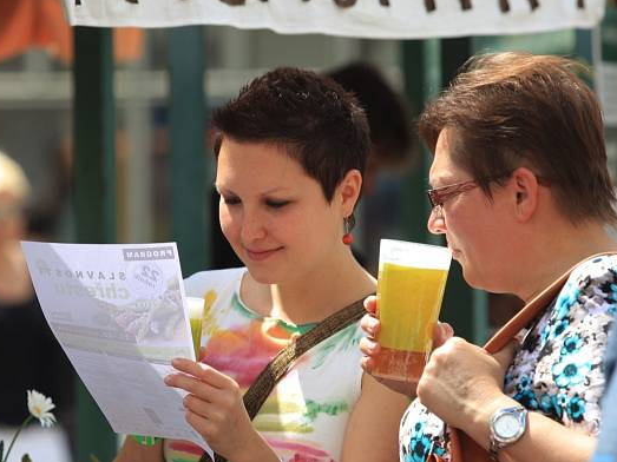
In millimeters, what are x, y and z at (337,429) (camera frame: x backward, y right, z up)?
(-5185, 52, -354)

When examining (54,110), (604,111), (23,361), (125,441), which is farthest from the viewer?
(54,110)

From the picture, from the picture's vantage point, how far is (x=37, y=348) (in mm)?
12064

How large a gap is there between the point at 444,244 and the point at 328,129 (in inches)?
159

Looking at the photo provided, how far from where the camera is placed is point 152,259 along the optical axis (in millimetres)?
4656

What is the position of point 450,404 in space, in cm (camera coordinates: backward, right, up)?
(-431, 21, -26)

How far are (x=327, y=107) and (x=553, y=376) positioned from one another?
1290mm

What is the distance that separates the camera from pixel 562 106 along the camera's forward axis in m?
4.64

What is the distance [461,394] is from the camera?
431 cm

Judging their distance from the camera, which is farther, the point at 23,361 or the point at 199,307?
the point at 23,361

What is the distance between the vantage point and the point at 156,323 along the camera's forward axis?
4.69m

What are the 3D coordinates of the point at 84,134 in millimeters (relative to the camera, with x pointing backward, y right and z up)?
(-8029, -619, 265)

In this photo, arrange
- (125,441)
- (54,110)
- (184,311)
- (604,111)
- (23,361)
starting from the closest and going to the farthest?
1. (184,311)
2. (125,441)
3. (604,111)
4. (23,361)
5. (54,110)

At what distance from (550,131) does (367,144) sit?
3.45 feet

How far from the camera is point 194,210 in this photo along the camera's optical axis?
25.2ft

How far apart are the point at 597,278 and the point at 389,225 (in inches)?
651

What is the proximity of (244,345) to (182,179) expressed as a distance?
2.20 meters

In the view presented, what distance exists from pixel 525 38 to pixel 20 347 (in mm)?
2544

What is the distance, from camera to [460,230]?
4686 mm

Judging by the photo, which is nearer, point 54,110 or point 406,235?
point 406,235

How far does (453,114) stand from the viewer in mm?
4788

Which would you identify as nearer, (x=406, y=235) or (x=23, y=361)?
(x=406, y=235)

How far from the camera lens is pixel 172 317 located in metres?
4.67
